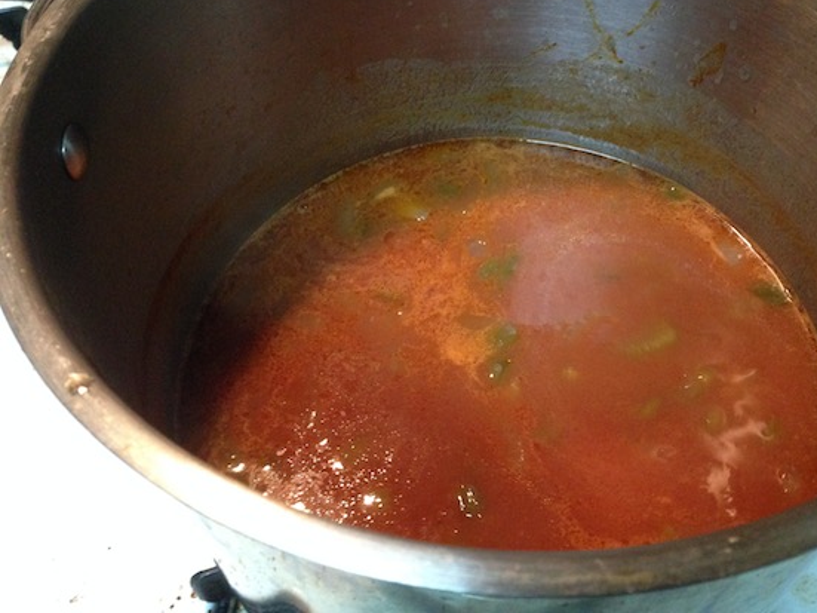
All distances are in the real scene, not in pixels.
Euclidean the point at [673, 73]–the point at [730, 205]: 0.06 m.
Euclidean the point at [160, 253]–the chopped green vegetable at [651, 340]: 0.19 m.
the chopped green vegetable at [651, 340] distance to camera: 0.55 m.
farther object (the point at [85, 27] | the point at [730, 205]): The point at [730, 205].
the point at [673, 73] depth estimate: 0.60 m.
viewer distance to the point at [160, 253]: 0.53 m.
